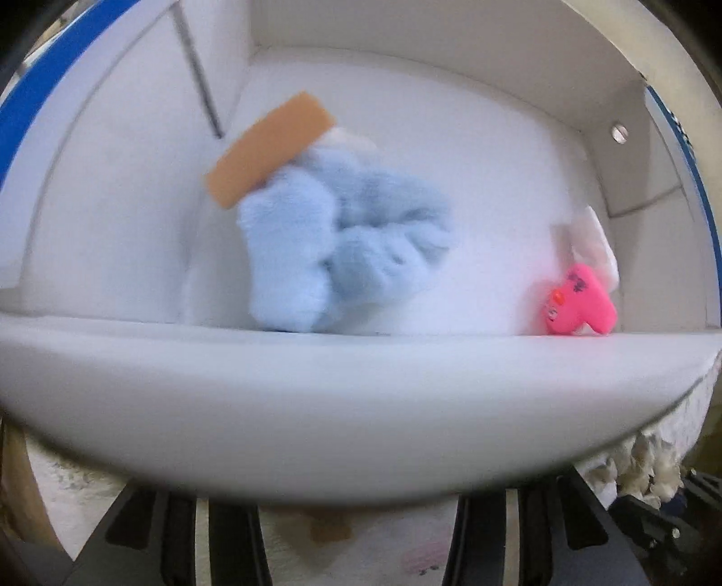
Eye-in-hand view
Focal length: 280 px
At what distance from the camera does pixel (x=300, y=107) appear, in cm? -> 7.6 centimeters
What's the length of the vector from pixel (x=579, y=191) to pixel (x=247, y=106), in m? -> 0.263 meters
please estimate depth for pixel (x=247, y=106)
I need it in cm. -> 13.2 centimeters
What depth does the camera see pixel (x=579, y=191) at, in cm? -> 16.6 centimeters
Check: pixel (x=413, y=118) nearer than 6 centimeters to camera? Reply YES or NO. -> NO
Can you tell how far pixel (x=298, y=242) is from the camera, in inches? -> 3.2 inches
